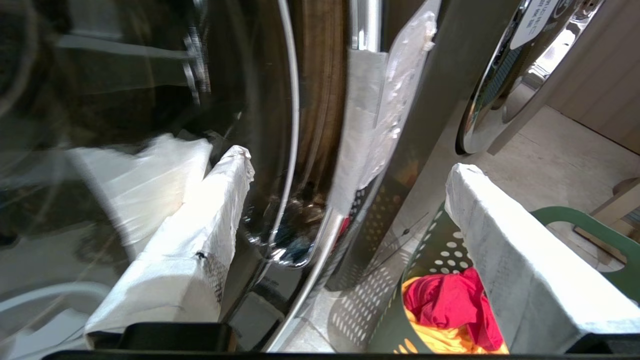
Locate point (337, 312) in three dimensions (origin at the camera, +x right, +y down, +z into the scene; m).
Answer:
(0.036, 0.260, 0.643)

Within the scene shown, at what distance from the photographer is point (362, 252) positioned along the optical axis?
1.689ft

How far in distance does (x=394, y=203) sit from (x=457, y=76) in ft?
0.619

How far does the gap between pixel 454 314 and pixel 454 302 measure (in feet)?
0.066

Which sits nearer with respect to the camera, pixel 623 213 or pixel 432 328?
pixel 432 328

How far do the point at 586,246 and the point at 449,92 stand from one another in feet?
2.720

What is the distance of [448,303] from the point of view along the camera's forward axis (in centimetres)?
51.5

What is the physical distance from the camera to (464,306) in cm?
50.7

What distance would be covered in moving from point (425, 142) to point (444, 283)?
29.1cm

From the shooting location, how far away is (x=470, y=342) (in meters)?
0.493

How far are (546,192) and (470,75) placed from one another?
34.56 inches

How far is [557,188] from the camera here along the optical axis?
990 mm

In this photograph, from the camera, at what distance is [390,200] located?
0.415m

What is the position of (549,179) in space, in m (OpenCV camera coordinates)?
(0.729, -0.006, 1.015)

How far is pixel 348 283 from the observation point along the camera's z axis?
2.059ft

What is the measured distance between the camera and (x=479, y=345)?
18.90 inches

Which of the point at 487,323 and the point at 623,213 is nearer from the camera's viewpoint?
the point at 487,323

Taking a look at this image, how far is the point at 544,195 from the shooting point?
3.179ft

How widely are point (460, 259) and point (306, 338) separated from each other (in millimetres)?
314

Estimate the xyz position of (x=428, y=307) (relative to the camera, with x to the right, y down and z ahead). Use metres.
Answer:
(0.178, 0.204, 0.524)

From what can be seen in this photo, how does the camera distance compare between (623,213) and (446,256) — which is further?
(623,213)
